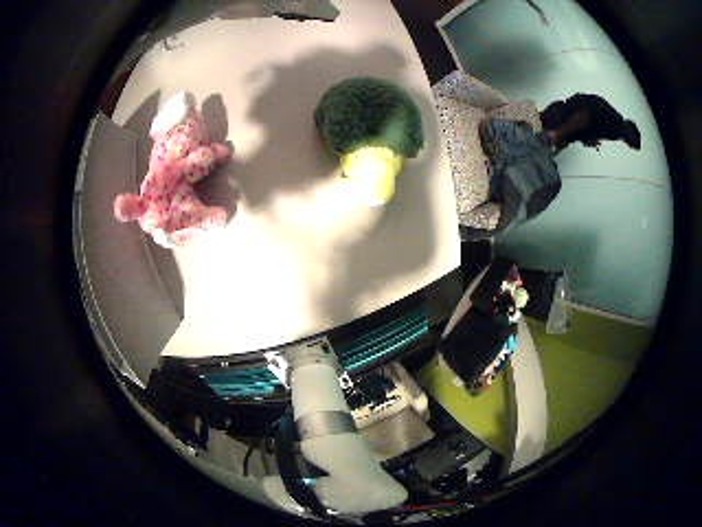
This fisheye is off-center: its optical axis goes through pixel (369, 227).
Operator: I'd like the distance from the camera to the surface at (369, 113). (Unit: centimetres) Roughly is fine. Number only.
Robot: 15
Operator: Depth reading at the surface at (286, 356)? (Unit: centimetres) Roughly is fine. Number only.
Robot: 23
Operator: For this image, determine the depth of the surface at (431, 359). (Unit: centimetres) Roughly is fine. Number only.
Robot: 137
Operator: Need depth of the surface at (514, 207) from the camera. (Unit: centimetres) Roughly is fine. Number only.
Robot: 68
